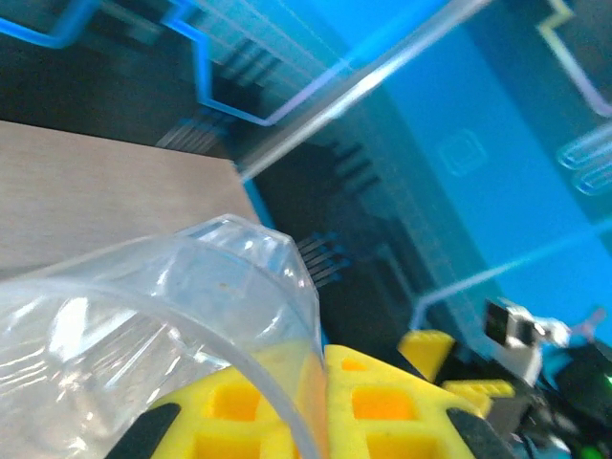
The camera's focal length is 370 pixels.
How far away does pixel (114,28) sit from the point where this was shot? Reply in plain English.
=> The distance between the lens and pixel (114,28) is 47.2 centimetres.
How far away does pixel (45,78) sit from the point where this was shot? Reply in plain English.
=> The distance between the lens and pixel (45,78) is 49.1 centimetres.
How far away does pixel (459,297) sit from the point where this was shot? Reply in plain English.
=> The distance between the lens and pixel (459,297) is 78.3 centimetres.
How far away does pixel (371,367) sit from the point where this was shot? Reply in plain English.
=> The distance between the lens and pixel (371,367) is 7.7 centimetres.
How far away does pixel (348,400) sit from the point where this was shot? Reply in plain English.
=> The distance between the lens and pixel (348,400) is 6.6 centimetres.
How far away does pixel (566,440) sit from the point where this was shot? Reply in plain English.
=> The distance between the lens and pixel (566,440) is 38.4 centimetres.
